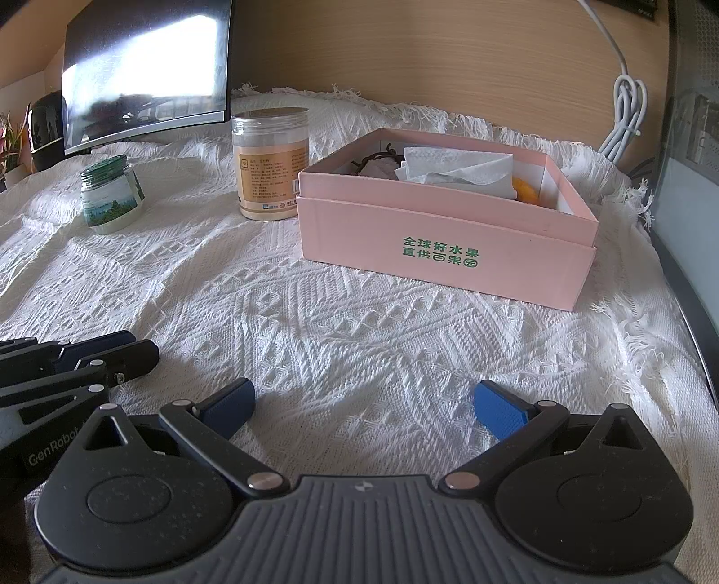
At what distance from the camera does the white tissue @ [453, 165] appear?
24.6 centimeters or so.
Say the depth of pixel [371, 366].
It's about 16.7 centimeters away.
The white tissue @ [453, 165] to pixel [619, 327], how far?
17.2 centimeters
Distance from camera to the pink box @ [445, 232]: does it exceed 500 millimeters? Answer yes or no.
No
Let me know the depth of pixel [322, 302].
Pixel [322, 302] sits about 20.7 centimeters away.
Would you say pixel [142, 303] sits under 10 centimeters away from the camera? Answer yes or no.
No
